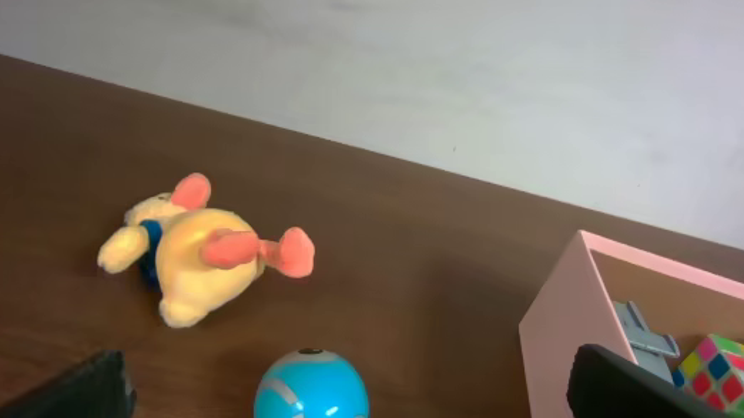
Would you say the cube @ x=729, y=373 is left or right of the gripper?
right
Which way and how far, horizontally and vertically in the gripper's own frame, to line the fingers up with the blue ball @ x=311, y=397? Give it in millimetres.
20 to the left; 102 down
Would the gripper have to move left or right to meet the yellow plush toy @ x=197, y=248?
left
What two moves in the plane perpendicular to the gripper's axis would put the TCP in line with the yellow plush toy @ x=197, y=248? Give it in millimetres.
95 to the left; 72 down
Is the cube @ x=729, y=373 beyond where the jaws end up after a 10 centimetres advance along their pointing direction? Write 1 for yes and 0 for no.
1
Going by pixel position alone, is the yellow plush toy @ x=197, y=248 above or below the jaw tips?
above
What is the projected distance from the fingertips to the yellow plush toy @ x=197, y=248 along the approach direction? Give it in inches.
6.6
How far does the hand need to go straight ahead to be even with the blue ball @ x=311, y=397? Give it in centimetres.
8.4
